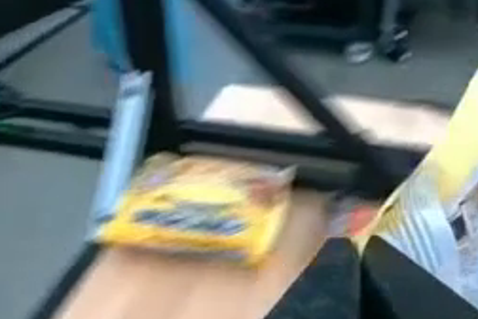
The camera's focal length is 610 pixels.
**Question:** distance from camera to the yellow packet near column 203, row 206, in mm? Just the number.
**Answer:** 515

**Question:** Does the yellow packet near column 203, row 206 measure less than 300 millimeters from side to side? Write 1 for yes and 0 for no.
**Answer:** 1

